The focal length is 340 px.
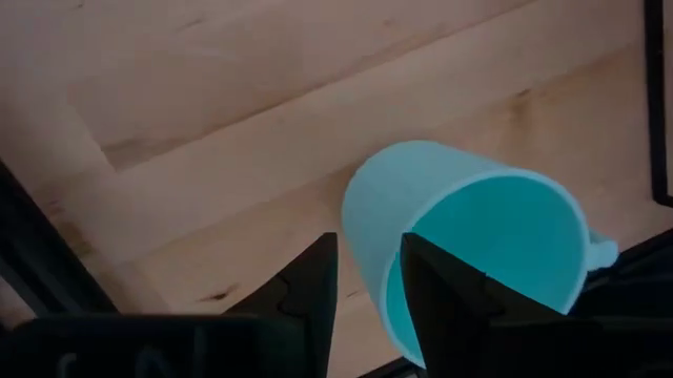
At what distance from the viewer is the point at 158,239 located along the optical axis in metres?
0.176

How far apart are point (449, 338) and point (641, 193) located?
0.251 metres

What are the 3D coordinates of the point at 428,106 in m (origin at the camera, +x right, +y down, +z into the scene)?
(0.049, -0.047, 0.185)

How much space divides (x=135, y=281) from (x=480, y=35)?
0.738 feet

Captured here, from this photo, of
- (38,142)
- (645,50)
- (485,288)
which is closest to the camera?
(485,288)

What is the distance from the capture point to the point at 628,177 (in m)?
0.228

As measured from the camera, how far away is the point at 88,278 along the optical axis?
171mm

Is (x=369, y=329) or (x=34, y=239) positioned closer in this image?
(x=34, y=239)

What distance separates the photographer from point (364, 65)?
17.1 cm

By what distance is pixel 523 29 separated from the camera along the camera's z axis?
0.183 m

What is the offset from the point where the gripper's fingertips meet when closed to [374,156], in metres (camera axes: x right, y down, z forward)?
(0.009, -0.038, 0.072)

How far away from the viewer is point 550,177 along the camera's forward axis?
0.215 m

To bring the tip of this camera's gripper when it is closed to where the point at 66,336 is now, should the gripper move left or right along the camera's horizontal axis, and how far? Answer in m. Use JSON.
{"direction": "left", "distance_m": 0.037}

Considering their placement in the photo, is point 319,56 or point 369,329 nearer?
point 319,56

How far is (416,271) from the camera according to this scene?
0.088m

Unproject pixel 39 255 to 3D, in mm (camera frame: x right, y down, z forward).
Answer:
(-142, 30, 159)

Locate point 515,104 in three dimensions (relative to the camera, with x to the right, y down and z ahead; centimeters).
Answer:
(10.2, -5.1, 19.6)

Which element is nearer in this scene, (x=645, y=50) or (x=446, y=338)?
(x=446, y=338)

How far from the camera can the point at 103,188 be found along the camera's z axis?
162 mm

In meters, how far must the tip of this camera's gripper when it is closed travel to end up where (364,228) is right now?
0.030

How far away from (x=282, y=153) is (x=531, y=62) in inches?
5.83

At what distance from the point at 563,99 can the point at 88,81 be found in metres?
0.249

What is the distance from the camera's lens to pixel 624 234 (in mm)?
242

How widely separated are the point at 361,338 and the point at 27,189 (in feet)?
0.645

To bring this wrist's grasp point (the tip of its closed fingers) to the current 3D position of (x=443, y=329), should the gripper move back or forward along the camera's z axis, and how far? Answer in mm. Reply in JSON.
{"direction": "back", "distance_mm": 36}

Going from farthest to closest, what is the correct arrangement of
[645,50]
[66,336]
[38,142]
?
[645,50]
[38,142]
[66,336]

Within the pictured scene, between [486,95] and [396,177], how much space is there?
0.092 meters
